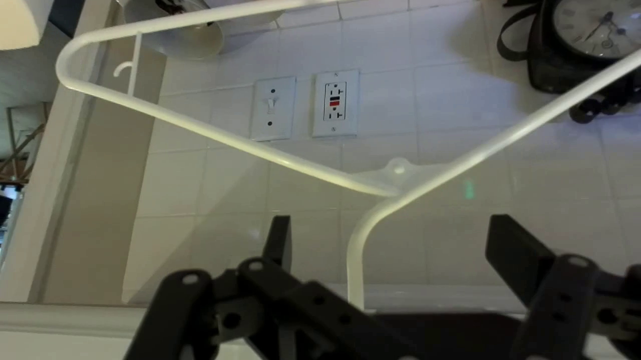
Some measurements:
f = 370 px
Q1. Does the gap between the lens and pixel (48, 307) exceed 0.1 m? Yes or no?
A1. yes

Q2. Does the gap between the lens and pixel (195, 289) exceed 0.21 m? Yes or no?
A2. no

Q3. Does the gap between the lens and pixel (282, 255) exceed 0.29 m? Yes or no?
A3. no

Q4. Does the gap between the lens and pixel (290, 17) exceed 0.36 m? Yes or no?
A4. yes

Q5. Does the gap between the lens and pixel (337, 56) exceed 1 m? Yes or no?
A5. no

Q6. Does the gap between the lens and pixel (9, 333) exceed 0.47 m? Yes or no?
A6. no

